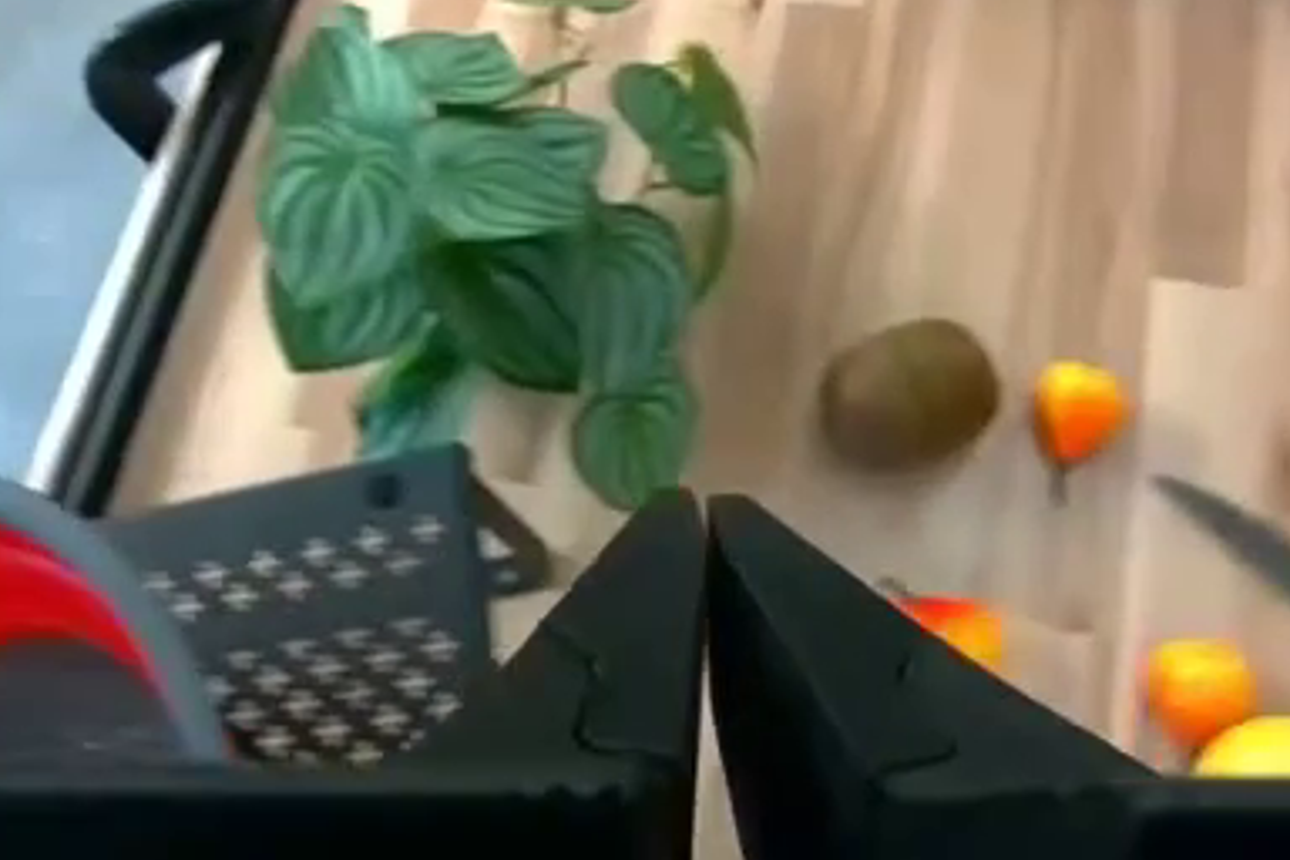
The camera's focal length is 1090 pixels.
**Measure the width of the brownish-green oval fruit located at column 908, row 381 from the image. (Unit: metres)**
0.064

